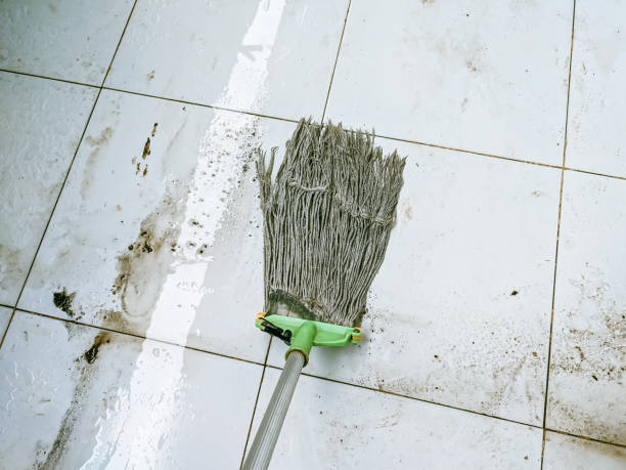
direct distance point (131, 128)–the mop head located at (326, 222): 41.9 cm.
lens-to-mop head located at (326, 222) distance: 111.9 cm.
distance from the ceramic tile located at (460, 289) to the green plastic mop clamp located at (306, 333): 28.3 cm.
